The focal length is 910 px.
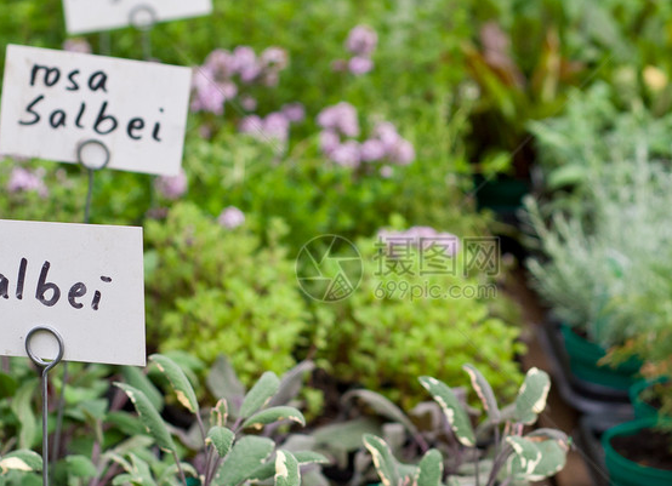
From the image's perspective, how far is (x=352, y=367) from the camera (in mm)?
1881

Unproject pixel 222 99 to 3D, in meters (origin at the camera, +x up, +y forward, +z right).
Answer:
(0.37, 2.43, -0.30)

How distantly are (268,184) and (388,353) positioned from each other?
600 millimetres

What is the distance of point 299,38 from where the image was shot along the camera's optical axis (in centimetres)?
298

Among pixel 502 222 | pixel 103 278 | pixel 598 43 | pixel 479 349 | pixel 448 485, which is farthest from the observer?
pixel 598 43

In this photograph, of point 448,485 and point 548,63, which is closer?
point 448,485

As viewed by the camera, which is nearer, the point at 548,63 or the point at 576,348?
the point at 576,348

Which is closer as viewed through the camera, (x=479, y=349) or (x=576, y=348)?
(x=479, y=349)

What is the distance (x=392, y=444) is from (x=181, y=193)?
2.81ft

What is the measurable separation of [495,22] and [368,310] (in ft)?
7.53

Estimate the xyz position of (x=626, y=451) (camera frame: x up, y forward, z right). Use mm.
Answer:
(-439, 1874, 611)

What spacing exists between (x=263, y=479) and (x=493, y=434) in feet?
1.64

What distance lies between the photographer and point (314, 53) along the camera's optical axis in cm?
290

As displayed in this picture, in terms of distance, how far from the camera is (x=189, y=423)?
1.76 metres

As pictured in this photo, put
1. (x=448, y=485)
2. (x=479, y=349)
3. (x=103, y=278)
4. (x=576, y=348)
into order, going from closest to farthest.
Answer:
1. (x=103, y=278)
2. (x=448, y=485)
3. (x=479, y=349)
4. (x=576, y=348)

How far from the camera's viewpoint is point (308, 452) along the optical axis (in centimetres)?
126

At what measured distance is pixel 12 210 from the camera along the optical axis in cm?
199

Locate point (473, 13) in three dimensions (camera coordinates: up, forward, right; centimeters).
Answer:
(100, 399, 60)

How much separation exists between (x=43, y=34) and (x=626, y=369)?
2159 millimetres

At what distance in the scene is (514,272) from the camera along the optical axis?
2952mm

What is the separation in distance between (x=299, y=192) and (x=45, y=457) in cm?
115

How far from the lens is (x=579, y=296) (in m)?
2.36

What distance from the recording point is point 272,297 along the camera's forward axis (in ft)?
5.80
